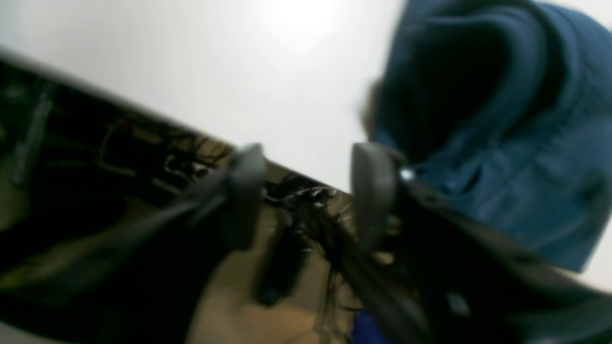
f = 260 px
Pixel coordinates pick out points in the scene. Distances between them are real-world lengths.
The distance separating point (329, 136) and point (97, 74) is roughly 14 centimetres.
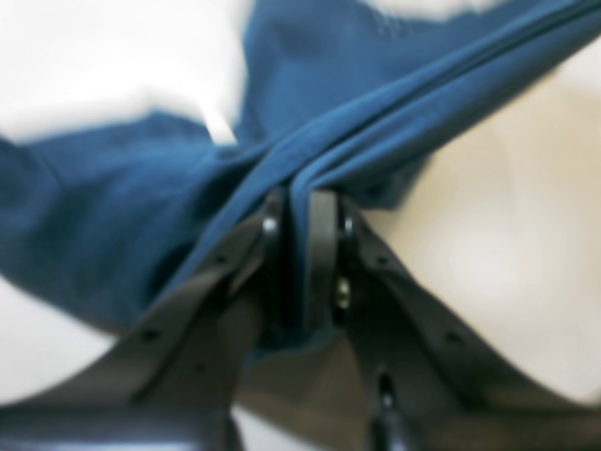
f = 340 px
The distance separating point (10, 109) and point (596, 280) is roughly 47 centimetres.
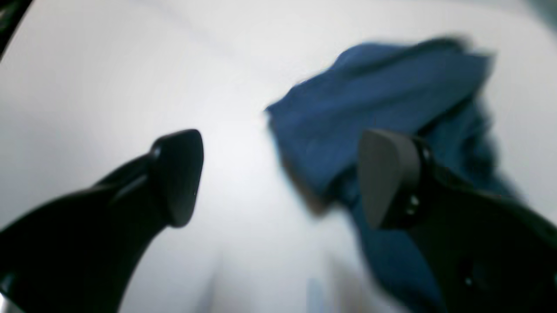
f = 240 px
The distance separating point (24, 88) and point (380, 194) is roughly 38 centimetres.
